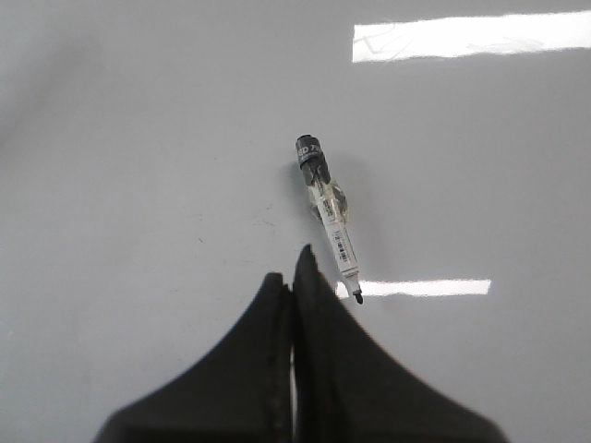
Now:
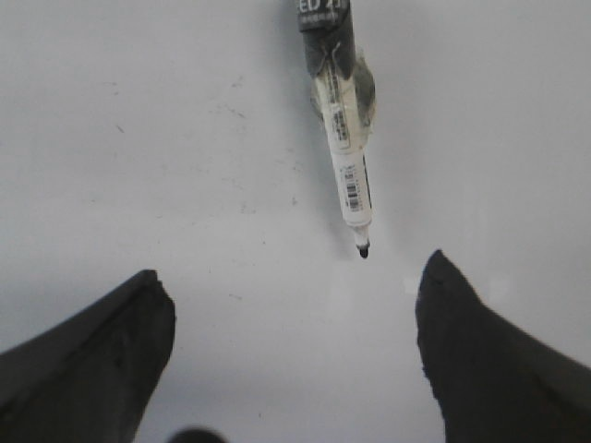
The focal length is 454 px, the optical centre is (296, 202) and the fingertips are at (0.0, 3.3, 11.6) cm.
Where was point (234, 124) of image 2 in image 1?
[268, 230]
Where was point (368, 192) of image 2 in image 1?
[353, 251]
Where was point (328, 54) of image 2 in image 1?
[315, 171]
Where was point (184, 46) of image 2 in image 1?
[239, 190]
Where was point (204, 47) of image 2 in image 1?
[250, 190]
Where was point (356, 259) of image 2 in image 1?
[356, 305]
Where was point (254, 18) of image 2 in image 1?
[277, 175]
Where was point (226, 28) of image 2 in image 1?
[262, 180]
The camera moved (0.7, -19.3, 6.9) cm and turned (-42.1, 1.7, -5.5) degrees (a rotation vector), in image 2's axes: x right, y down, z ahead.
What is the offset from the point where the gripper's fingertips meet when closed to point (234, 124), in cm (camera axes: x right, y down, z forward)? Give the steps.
Match in image 1: (268, 230)
Lens distortion: small
Corrected for the turn = (268, 230) rotated by (42.1, -1.7, 5.5) degrees = (261, -165)
Disparity in y = -165 - 124 = -289 px
Pixels from centre = -165 - 202 = -367 px
Depth = (focal length * move down - pixels from centre * move ahead) / disparity = (454 * (-19.3) - (-367) * 6.9) / (-289) = (-8762.2 - (-2532.3)) / (-289) = -6229.9 / (-289) = 21.6 cm
Right of the camera = (x - centre x) * depth / focal length = (234 - 296) * 21.6 / 454 = -2.9 cm
Down from the camera = (y - centre y) * depth / focal length = (124 - 202) * 21.6 / 454 = -3.7 cm
From the fingertips = (right, down, depth) - fingertips = (-2.9, -3.7, 21.6) - (0.0, 3.3, 11.6) = (-2.9, -7.0, 10.0) cm
Between the fingers? no
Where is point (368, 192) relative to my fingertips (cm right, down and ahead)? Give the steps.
Match in image 1: (353, 251)
Lens distortion: small
Corrected for the turn = (353, 251) rotated by (42.1, -1.7, 5.5) degrees = (363, -119)
Disparity in y = -119 - 192 = -311 px
Pixels from centre = -119 - 202 = -321 px
Depth = (focal length * move down - pixels from centre * move ahead) / disparity = (454 * (-19.3) - (-321) * 6.9) / (-311) = (-8762.2 - (-2214.9)) / (-311) = -6547.3 / (-311) = 21.1 cm
Right of the camera = (x - centre x) * depth / focal length = (368 - 296) * 21.1 / 454 = 3.3 cm
Down from the camera = (y - centre y) * depth / focal length = (192 - 202) * 21.1 / 454 = -0.5 cm
From the fingertips = (right, down, depth) - fingertips = (3.3, -0.5, 21.1) - (0.0, 3.3, 11.6) = (3.3, -3.8, 9.5) cm
Between the fingers? no
